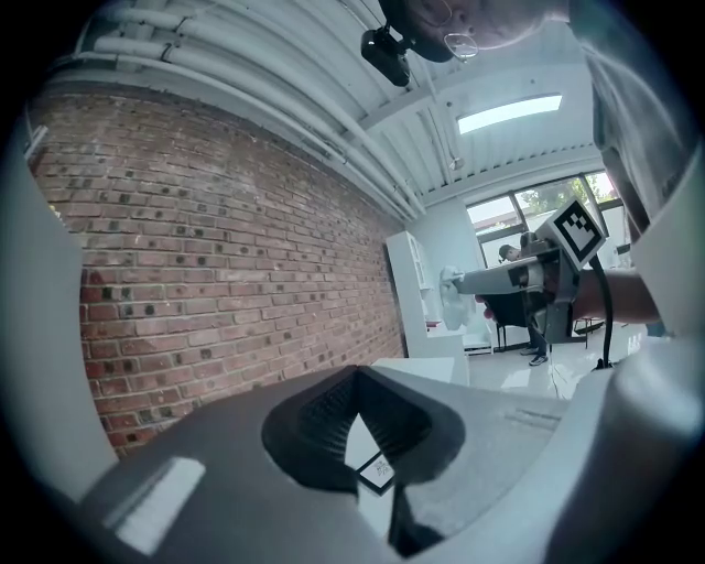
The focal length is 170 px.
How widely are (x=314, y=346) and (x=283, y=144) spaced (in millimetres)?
1400

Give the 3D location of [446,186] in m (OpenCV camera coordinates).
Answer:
(1.609, -1.675, 2.389)

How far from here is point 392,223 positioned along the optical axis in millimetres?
2430

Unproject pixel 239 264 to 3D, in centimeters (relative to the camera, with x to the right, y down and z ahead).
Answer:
(-48.7, -8.4, 63.5)

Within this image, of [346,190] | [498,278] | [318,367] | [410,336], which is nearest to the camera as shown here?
[498,278]

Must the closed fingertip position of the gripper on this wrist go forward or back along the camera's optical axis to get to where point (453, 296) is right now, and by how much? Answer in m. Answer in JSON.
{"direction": "forward", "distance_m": 0.076}

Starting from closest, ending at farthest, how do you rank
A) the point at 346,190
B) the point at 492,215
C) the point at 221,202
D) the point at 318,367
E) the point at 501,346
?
the point at 221,202
the point at 318,367
the point at 346,190
the point at 501,346
the point at 492,215

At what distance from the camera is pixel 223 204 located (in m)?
0.601

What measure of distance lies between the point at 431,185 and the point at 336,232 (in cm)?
224.4

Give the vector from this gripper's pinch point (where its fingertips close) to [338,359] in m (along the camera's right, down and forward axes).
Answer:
(-0.094, 0.415, 0.866)

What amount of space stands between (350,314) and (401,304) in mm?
800

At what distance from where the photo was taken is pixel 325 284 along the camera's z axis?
40.71 inches

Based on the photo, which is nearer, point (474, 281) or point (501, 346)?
point (474, 281)

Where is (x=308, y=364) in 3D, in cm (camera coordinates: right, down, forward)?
(-22.7, 41.7, 80.4)

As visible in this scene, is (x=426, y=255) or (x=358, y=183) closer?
(x=358, y=183)

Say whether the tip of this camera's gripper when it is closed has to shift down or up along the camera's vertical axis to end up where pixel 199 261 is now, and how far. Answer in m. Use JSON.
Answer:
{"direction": "up", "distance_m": 0.141}

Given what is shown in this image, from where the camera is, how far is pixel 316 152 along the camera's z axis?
1.212m

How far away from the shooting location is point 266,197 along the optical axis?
0.796 metres

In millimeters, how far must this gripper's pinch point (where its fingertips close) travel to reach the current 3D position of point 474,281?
150

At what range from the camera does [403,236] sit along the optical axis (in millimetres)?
1720

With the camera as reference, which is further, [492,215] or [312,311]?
[492,215]

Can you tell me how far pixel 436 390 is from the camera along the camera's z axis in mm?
67

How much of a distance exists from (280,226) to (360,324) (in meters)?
0.865

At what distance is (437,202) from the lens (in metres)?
2.545

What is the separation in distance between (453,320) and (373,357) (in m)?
1.210

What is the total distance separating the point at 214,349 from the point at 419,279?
1.709 meters

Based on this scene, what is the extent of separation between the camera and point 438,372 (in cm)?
86.2
